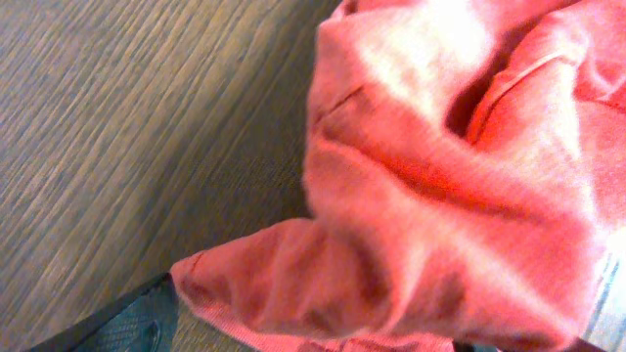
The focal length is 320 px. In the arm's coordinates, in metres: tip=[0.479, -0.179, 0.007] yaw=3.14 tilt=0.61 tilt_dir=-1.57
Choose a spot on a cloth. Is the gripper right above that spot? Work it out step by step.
Cloth: at (448, 275)
Going straight down, the gripper lands at: (311, 278)
Offset right in the image ≈ 0.025 m
Offset up in the image ≈ 0.010 m
Image right, in the arm's axes = (cos(yaw), sin(yaw)) = (cos(3.14), sin(3.14)) = (-1.000, 0.002)
Image up, in the arm's axes = (-sin(yaw), cos(yaw)) = (-0.002, -1.000)
Move = offset right × image right + offset up × image up = 0.025 × (-1.000, 0.002) + 0.010 × (-0.002, -1.000) = (-0.025, -0.010) m
Goal = tip + move = (0.479, -0.179) + (-0.025, -0.010) = (0.454, -0.189) m
Distance to move = √((-0.025)² + (-0.010)²) = 0.027 m
Lined up (within 0.02 m)? 0.027 ≥ 0.02, so no
